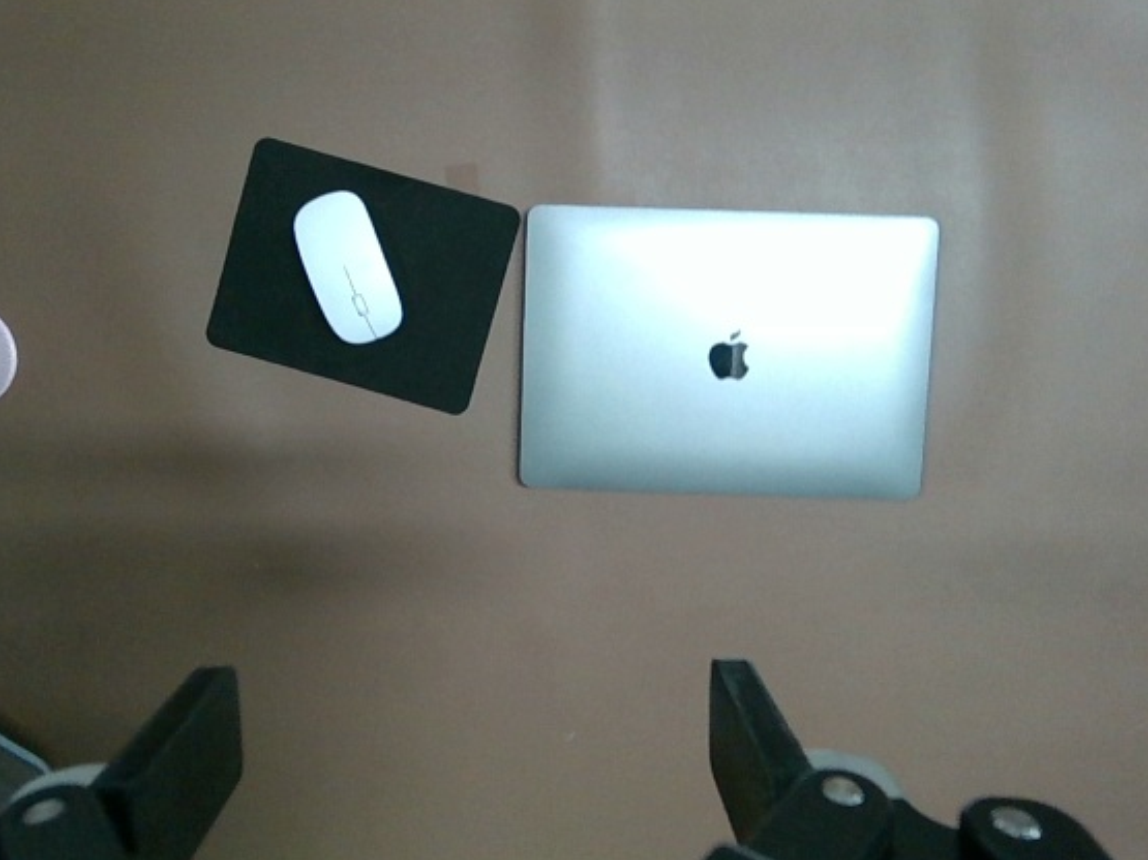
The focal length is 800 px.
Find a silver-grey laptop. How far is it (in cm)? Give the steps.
Location: (733, 352)
Endpoints: (524, 345), (930, 358)
Size in pixels = √((930 - 524)² + (358 - 345)²) = 406 px
Real size ≈ 30.2 cm
Depth = focal length · real size / size in pixels = 800 · 30.2 / 406 = 59.5 cm
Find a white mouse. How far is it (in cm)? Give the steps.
Location: (338, 242)
Endpoints: (319, 196), (373, 339)
Size in pixels = √((373 - 319)² + (339 - 196)²) = 153 px
Real size ≈ 11.2 cm
Depth = focal length · real size / size in pixels = 800 · 11.2 / 153 = 58.6 cm
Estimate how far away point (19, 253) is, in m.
0.61
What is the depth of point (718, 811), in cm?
62.9
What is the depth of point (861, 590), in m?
0.61
